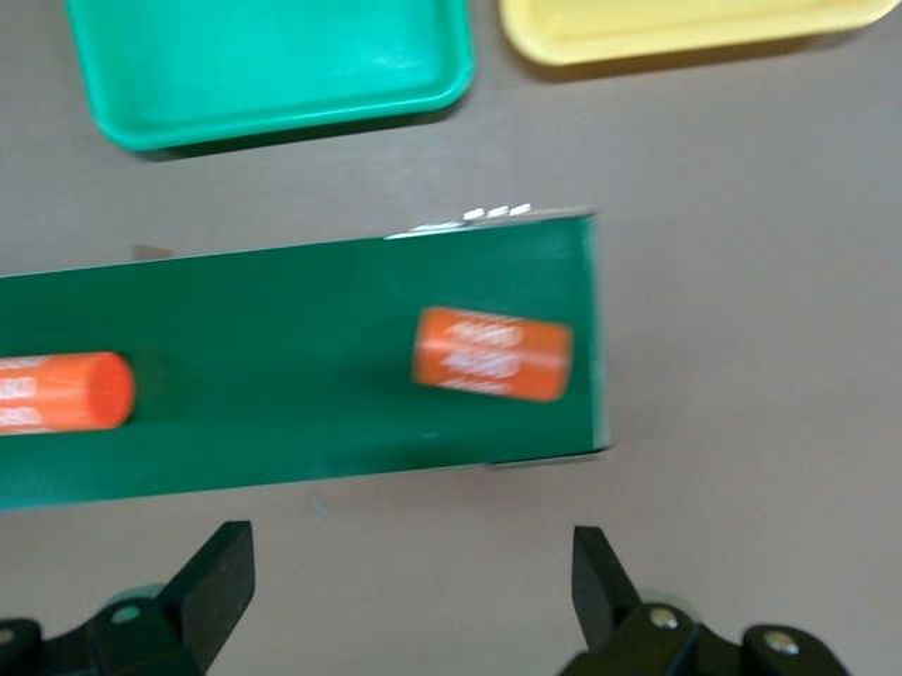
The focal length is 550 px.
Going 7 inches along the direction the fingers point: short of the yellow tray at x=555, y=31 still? yes
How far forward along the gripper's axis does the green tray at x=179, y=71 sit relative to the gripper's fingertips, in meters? 0.239 meters
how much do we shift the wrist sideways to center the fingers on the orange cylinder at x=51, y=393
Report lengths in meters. left by 0.216 meters
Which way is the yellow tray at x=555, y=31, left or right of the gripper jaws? right
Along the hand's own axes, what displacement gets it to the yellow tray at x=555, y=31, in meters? right by 0.083 meters; up by 0.246 meters; forward by 0.236 meters
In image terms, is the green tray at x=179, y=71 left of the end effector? yes
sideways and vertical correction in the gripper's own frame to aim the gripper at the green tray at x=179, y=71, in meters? left by 0.177 meters; up by 0.220 meters
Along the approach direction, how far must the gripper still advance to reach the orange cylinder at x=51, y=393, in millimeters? 147 millimeters
